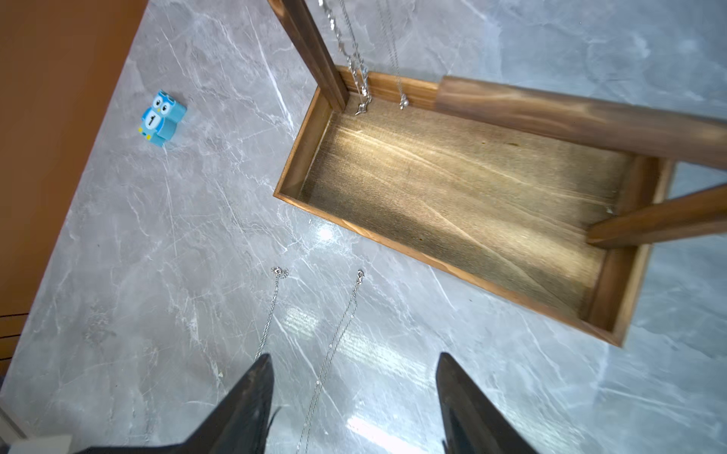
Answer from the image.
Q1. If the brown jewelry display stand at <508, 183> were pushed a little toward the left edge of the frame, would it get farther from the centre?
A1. no

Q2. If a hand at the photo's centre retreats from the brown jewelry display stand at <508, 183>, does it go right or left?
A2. left

